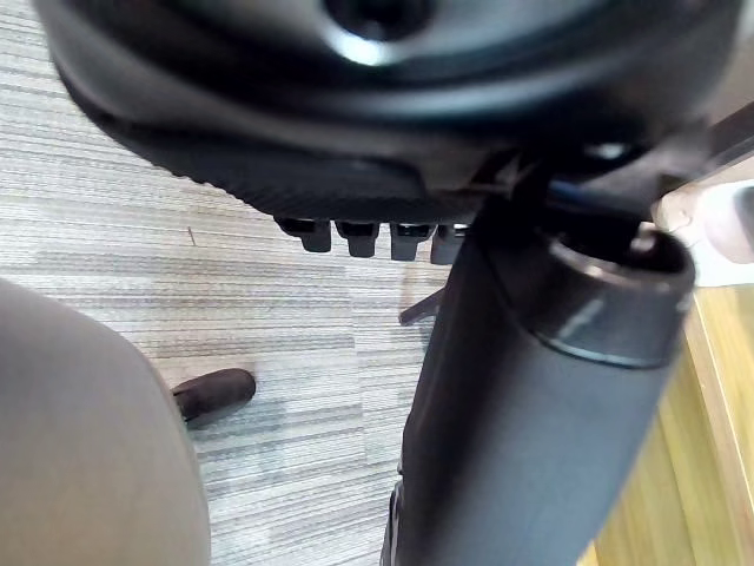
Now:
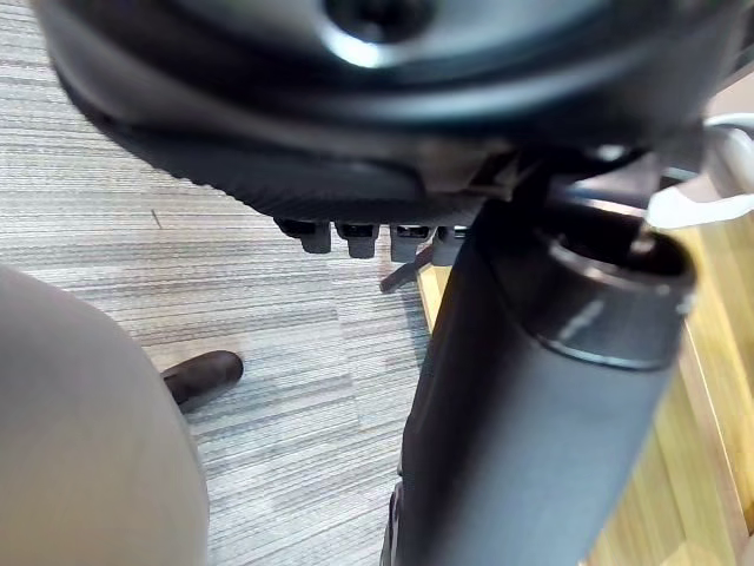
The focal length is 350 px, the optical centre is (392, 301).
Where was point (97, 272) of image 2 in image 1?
[128, 282]
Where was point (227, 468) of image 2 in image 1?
[228, 491]
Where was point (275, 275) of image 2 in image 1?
[297, 298]
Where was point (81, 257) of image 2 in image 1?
[117, 267]
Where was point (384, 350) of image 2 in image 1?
[398, 383]
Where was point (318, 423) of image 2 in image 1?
[324, 453]
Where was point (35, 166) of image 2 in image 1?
[86, 178]
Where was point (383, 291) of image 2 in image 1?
[401, 323]
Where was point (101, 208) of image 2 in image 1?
[142, 222]
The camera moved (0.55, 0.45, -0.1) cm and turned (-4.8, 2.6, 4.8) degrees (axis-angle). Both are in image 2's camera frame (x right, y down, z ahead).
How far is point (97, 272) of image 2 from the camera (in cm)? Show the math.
In image 1: (128, 282)
Lens distortion: small
Without the rotation = (128, 282) rotated by (4.8, -2.6, -4.8) degrees = (99, 275)
Disparity in y = 275 - 272 = 3 px, too small to triangulate
Depth: about 47.8 cm
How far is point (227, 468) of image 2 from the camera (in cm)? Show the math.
In image 1: (228, 491)
Lens distortion: small
Without the rotation = (228, 491) rotated by (4.8, -2.6, -4.8) degrees = (231, 471)
Disparity in x = 231 - 227 = 4 px, too small to triangulate
Depth: about 50.3 cm
